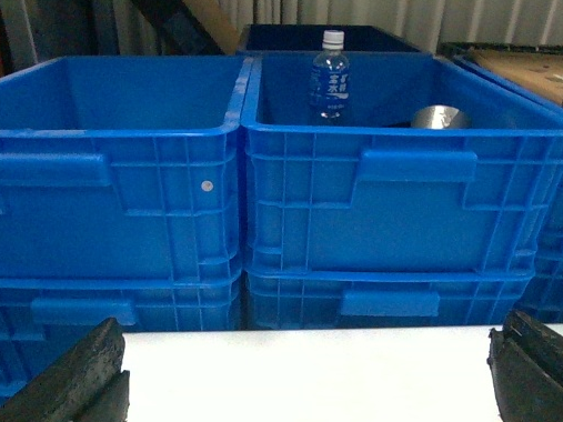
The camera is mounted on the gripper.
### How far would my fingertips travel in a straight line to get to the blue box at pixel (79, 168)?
12.9 inches

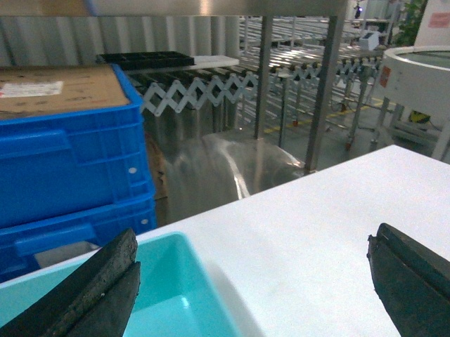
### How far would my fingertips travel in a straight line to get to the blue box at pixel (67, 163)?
15.7 inches

